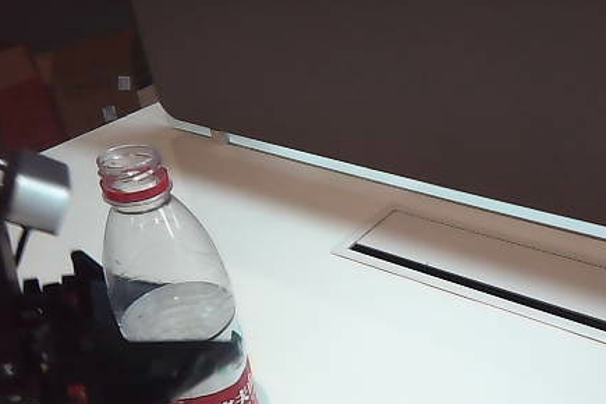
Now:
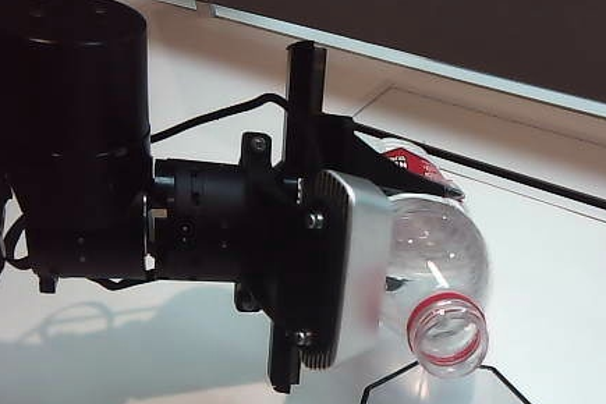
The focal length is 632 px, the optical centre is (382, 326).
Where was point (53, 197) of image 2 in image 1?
moved
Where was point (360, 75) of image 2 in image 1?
[366, 199]
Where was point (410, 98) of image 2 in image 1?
[414, 220]
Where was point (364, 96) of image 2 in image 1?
[369, 219]
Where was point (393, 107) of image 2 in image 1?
[396, 230]
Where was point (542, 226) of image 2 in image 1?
[546, 348]
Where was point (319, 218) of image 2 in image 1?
moved
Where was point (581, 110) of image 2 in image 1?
[578, 232]
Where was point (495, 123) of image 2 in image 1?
[496, 244]
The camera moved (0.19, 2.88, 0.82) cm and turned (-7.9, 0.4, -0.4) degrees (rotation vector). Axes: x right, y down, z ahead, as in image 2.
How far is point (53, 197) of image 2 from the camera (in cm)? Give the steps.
Match in image 1: it moved, so can't triangulate
Depth ≈ 26.6 cm
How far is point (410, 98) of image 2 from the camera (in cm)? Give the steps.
Match in image 1: (414, 220)
Lens distortion: small
With the camera's turn undone = (414, 220) rotated by (7.9, -0.4, 0.4) degrees = (412, 128)
Disparity in y = 128 - 98 = 30 px
Pixels from centre = 128 - 326 = -198 px
Depth = (focal length · move down - pixels from centre · move ahead) / disparity = (632 · 2.88 - (-198) · 0.82) / 30 = (1820.16 - (-162.36)) / 30 = 1982.52 / 30 = 66.1 cm
